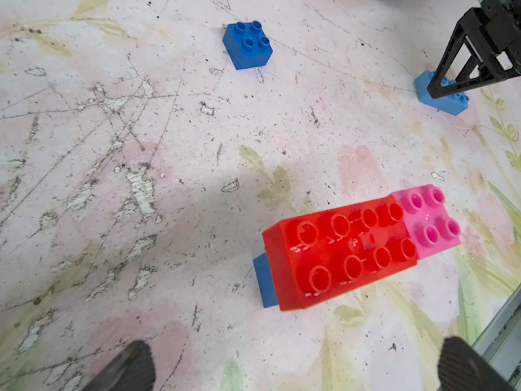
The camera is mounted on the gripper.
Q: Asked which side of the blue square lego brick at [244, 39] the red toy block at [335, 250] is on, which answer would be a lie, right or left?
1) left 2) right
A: 1) left
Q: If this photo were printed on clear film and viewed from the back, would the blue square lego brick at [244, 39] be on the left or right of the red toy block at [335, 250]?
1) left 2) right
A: 2) right
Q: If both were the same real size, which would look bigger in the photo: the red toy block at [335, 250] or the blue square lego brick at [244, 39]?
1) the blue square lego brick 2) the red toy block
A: 2) the red toy block
